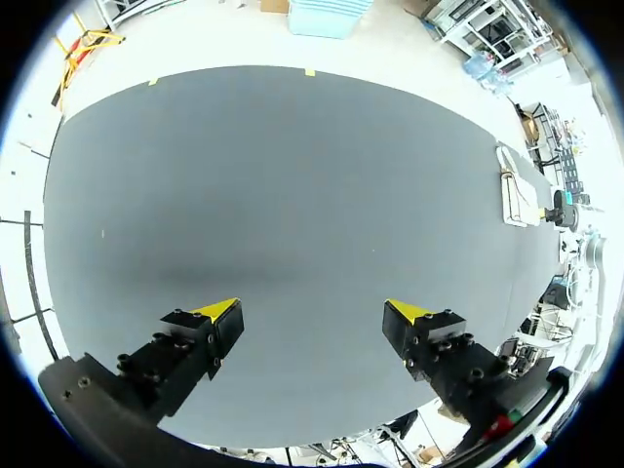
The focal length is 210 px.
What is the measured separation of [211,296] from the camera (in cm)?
22.9

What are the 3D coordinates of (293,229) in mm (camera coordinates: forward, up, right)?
(253, 3, -22)

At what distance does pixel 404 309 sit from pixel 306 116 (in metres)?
0.27

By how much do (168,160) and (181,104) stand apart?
0.09 m

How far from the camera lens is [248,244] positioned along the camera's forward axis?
0.789 ft

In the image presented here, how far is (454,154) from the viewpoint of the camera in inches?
12.81

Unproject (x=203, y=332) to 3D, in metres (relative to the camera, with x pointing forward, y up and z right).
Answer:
(0.068, -0.041, -0.044)

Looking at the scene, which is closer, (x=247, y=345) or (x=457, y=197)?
(x=247, y=345)

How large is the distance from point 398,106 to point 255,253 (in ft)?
1.11

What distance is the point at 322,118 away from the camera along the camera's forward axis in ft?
0.87

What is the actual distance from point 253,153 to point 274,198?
66 mm

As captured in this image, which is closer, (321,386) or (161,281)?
(161,281)

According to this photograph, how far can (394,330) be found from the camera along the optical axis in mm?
95

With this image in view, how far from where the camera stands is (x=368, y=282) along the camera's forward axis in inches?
10.76

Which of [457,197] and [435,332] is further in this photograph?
[457,197]

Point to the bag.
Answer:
(513, 194)

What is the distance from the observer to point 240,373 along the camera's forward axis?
231 mm

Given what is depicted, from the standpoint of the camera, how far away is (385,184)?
0.928 ft
